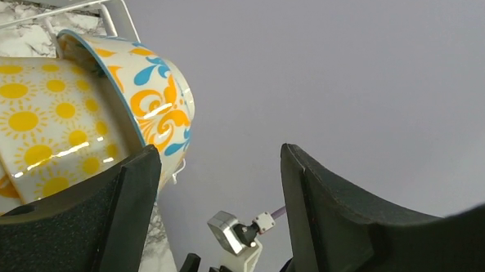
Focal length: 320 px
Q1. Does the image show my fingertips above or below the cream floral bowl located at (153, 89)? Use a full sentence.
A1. In the image, the fingertips are below the cream floral bowl located at (153, 89).

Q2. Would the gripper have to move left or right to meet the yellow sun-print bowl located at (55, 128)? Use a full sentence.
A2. In the photo, the yellow sun-print bowl located at (55, 128) is found to the left of the gripper.

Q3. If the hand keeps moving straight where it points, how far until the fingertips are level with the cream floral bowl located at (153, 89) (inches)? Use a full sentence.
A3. To be level with the cream floral bowl located at (153, 89), the gripper must still advance 1.6 inches.

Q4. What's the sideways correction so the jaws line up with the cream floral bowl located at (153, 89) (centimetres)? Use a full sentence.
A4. The left/right displacement of the cream floral bowl located at (153, 89) relative to the tool tip is 3.7 centimetres to the left.

